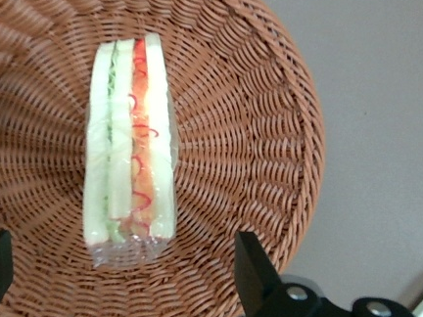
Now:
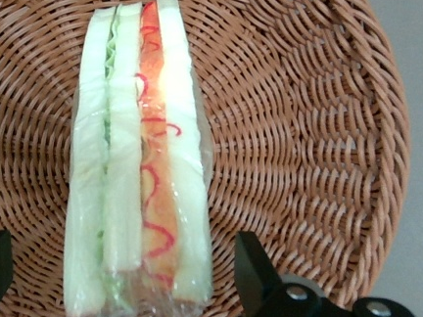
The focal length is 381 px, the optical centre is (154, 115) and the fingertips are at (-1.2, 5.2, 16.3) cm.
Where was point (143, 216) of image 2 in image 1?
[132, 187]
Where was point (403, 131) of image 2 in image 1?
[320, 135]
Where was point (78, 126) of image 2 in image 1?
[90, 130]
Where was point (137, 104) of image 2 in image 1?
[129, 115]
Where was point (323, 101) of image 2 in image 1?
[268, 111]
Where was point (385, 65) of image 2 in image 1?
[307, 88]
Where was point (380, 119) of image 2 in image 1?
[303, 126]
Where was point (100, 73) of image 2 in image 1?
[104, 93]
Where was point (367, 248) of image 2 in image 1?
[294, 218]
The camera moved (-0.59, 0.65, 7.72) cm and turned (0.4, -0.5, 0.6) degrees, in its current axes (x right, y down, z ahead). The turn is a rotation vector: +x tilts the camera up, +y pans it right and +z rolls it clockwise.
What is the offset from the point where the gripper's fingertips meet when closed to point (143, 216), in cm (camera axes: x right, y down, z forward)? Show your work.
Match in image 1: (132, 187)
Lens distortion: small
Without the rotation = (132, 187) rotated by (-0.4, 0.5, -0.6) degrees = (136, 190)
Shift in y = 190 - 216 = -26 px
Pixels from centre = 190 - 115 = 75 px
Depth = (focal length * move down - pixels from centre * move ahead) / shift = (381 * 0.65 - 75 * 7.72) / (-26) = (247.65 - 579) / (-26) = -331.35 / (-26) = 12.7 cm
Right of the camera = (x - centre x) * depth / focal length = (143 - 154) * 12.7 / 381 = -0.4 cm
Down from the camera = (y - centre y) * depth / focal length = (216 - 115) * 12.7 / 381 = 3.4 cm
Offset = (right, down, depth) - fingertips = (-0.4, 3.4, 12.7) - (-1.2, 5.2, 16.3) = (0.8, -1.8, -3.6) cm
Between the fingers? no
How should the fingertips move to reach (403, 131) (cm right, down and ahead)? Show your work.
Match in image 1: (320, 135)
Lens distortion: small
Without the rotation = (320, 135) rotated by (-0.4, 0.5, -0.6) degrees = (324, 136)
Shift in x = 324 - 403 = -79 px
Pixels from centre = 324 - 154 = 170 px
Depth = (focal length * move right - pixels from centre * move ahead) / shift = (381 * (-0.59) - 170 * 7.72) / (-79) = (-224.79 - 1312.4) / (-79) = -1537.19 / (-79) = 19.5 cm
Right of the camera ~ 12.9 cm
Down from the camera ~ 0.8 cm
Offset = (right, down, depth) - fingertips = (12.9, 0.8, 19.5) - (-1.2, 5.2, 16.3) = (14.1, -4.4, 3.2) cm
Between the fingers? no
